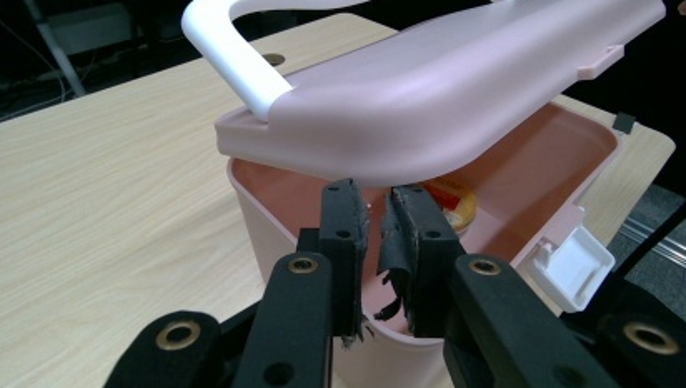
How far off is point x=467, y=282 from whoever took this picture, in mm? Maybe 65 millimetres.
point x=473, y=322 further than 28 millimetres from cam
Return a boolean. true
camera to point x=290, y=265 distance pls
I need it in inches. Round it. Looks like 3 inches.
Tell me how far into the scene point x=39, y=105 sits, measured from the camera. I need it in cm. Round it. That's 156 centimetres.
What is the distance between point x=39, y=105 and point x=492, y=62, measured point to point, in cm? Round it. roughly 204 centimetres
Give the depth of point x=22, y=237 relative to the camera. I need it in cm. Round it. Maybe 33 centimetres.
